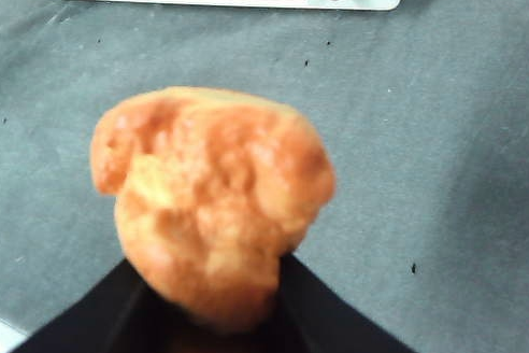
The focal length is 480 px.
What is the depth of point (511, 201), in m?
0.276
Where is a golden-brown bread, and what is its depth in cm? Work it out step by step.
Pixel: (222, 175)
Endpoints: (95, 132), (298, 243)
Size in pixels = sqrt((298 - 95)^2 + (243 - 132)^2) = 231 px
True size: about 4.3 cm
Distance = focal length * true size / size in pixels = 480 * 4.3 / 231 = 8.9 cm
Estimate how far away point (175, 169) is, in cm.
8.5
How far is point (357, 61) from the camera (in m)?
0.352
